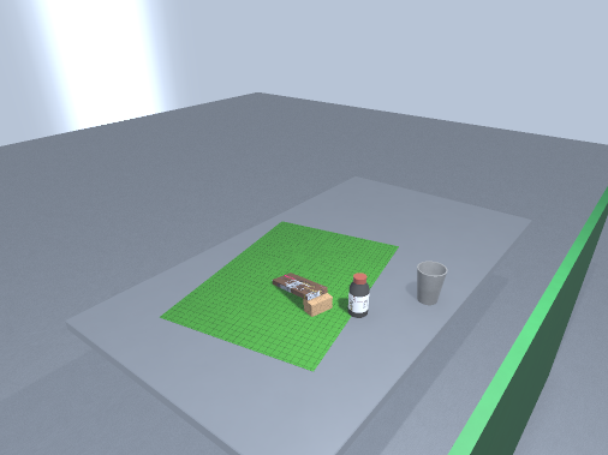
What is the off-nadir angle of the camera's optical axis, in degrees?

64

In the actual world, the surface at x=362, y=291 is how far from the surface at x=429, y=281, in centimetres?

16.6

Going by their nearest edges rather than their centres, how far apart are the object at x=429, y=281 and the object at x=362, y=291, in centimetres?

12.6

